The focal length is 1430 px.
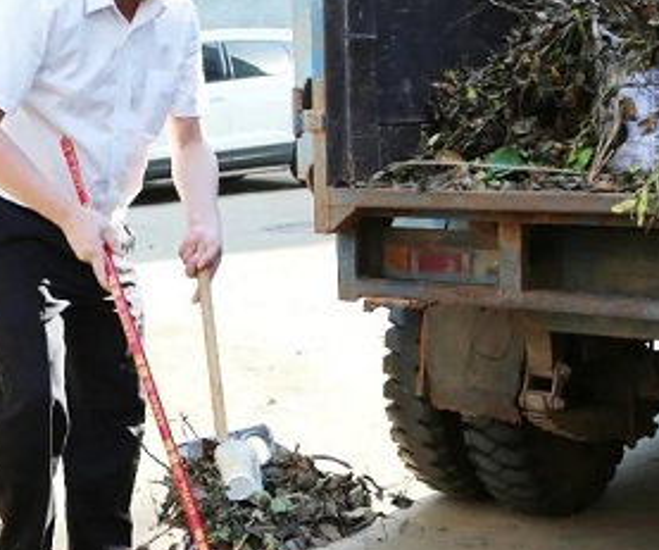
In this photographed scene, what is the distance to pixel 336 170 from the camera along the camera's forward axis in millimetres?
3805

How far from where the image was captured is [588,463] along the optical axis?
4.58 m

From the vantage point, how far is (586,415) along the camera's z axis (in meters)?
3.92

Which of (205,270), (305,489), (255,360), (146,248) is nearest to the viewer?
(205,270)

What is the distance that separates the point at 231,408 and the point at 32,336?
2707 mm

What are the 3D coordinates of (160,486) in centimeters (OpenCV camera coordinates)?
(-59, 74, 515)

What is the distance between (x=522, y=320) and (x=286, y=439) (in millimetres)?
2078

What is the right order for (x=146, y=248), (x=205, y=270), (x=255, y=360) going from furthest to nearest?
(x=146, y=248) > (x=255, y=360) > (x=205, y=270)

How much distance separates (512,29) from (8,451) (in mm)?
2010

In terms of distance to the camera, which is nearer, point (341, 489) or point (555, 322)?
point (555, 322)

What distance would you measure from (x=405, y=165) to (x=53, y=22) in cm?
105

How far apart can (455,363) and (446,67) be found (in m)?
0.88

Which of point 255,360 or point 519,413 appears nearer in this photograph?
point 519,413

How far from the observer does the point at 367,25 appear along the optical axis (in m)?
3.84

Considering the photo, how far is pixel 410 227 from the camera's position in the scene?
3794mm

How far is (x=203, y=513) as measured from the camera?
445 centimetres

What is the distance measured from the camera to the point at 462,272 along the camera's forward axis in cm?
369

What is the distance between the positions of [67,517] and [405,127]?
4.55ft

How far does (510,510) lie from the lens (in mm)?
4633

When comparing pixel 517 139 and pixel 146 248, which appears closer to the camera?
pixel 517 139

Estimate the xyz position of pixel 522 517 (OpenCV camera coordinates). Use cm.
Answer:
(62, 77, 461)

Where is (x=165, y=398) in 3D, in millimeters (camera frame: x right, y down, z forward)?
(-713, 536, 6337)

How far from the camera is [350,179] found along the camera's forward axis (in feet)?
12.5
